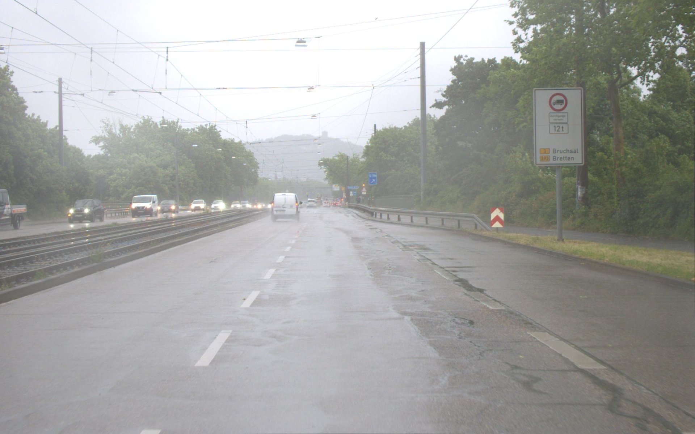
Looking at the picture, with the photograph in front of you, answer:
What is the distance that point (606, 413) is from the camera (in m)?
8.90

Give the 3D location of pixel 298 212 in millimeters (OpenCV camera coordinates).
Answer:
(-2853, 14, 75792)

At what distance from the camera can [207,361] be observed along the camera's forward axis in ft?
38.2

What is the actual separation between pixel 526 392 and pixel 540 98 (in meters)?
32.6

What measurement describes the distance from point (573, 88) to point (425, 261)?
11340 millimetres

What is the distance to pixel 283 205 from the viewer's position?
75.9 metres

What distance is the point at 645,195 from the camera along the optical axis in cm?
4447

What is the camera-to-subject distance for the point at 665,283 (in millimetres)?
21998

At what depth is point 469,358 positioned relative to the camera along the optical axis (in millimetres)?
11789

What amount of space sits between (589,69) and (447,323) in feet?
96.5

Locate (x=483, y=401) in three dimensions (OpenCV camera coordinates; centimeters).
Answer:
(105, 143, 941)

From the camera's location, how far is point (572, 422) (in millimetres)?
8526

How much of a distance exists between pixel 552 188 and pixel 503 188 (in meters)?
6.02

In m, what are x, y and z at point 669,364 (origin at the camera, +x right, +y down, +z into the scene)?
(3.06, 1.42, 11.71)

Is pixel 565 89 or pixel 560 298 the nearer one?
pixel 560 298

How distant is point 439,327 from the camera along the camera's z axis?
14516mm

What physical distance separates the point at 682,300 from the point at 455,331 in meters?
5.73

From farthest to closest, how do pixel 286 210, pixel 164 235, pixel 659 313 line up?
pixel 286 210
pixel 164 235
pixel 659 313

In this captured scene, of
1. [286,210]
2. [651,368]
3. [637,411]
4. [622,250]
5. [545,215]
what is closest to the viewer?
[637,411]

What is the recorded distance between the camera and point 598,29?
42342 millimetres

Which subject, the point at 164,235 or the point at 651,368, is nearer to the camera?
the point at 651,368

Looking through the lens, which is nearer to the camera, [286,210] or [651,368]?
[651,368]

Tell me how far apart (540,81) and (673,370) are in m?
31.9
